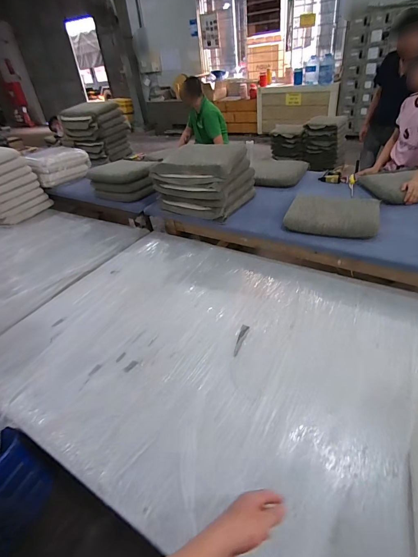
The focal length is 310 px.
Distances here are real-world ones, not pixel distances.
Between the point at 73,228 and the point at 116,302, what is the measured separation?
923 millimetres

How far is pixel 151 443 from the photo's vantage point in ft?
3.10

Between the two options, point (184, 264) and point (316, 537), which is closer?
point (316, 537)

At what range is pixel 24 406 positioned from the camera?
1086 millimetres

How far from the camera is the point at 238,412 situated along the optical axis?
0.97 m

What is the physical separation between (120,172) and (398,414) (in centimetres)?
188.7

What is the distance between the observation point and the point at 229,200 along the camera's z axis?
1673 millimetres

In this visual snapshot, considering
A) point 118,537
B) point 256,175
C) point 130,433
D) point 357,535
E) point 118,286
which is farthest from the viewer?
point 256,175

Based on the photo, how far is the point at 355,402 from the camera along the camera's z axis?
3.111 ft

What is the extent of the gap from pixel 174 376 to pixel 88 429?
31.0cm

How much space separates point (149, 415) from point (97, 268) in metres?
0.97

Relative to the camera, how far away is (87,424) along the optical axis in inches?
39.93

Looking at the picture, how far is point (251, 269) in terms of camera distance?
156.3cm

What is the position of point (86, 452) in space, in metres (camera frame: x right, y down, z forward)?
(-0.363, 0.513, 0.943)

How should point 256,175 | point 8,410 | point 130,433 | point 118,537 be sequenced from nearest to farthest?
point 130,433 < point 8,410 < point 118,537 < point 256,175

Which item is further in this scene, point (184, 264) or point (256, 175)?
point (256, 175)

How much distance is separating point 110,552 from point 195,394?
726 millimetres

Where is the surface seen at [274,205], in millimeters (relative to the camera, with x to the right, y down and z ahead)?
(392, -435, 1813)

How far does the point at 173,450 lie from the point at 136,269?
3.214 ft

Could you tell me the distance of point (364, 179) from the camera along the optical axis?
189.8 cm

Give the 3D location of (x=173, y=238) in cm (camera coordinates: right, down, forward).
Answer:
(-22.2, -25.2, 191.0)

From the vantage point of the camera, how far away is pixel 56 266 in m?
1.76

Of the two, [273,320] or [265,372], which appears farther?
[273,320]
